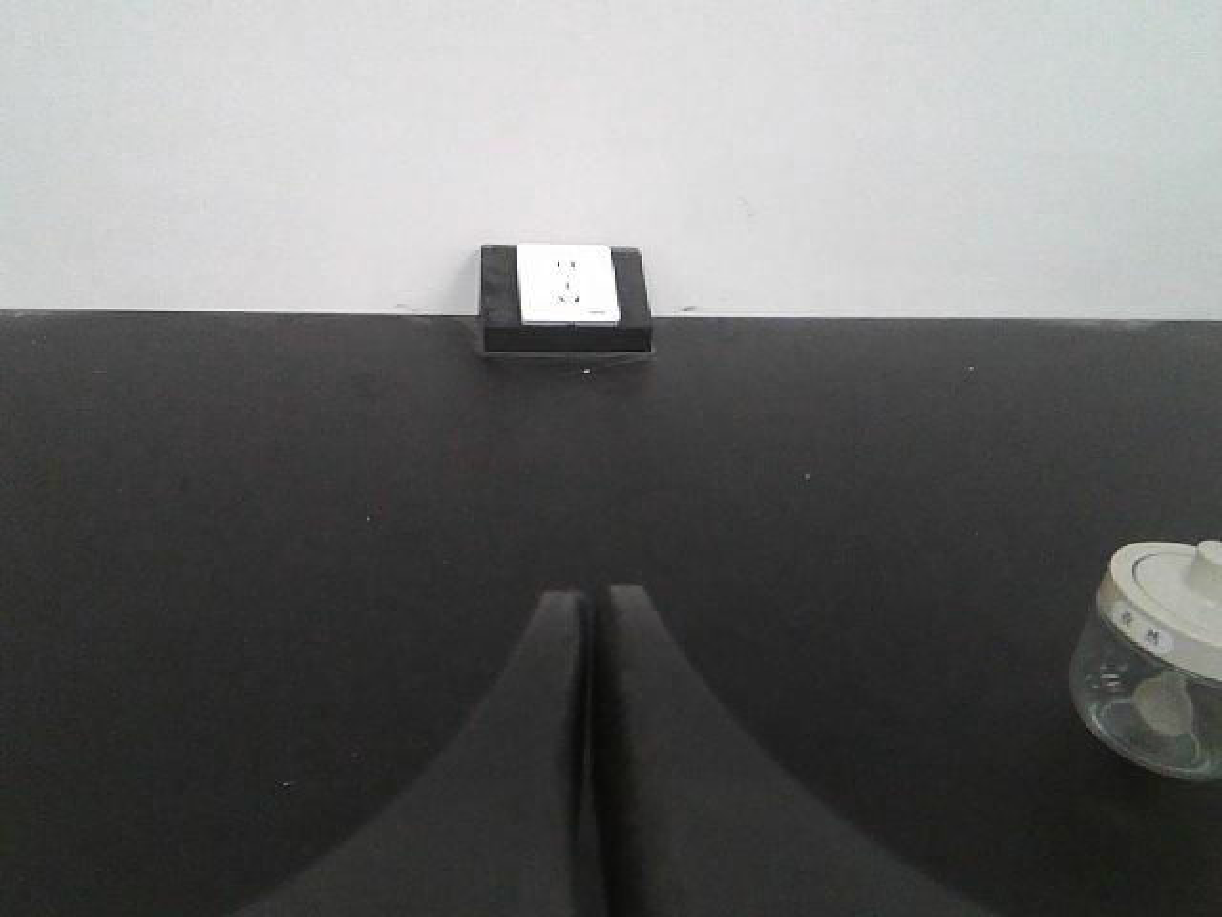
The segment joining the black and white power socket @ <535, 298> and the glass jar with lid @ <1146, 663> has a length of 21.2 inches.
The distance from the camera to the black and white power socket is 31.8 inches.
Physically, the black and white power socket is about 5.7 inches in length.
